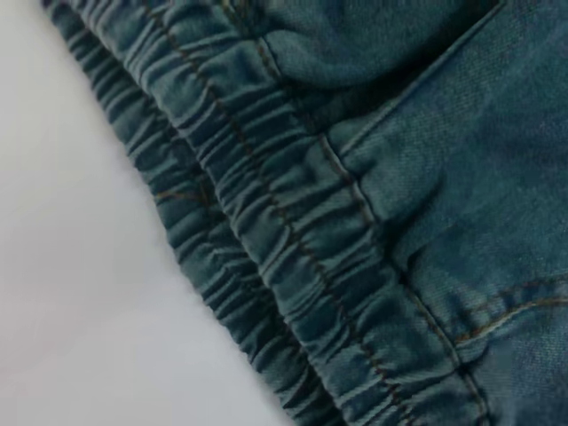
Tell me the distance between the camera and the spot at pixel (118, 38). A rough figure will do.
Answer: Approximately 17 centimeters.
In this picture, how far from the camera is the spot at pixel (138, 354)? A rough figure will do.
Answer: Approximately 18 centimeters.
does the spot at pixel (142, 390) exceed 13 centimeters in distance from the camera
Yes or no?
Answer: Yes.
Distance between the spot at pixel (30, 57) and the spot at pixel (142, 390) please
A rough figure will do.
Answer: Approximately 12 centimeters.
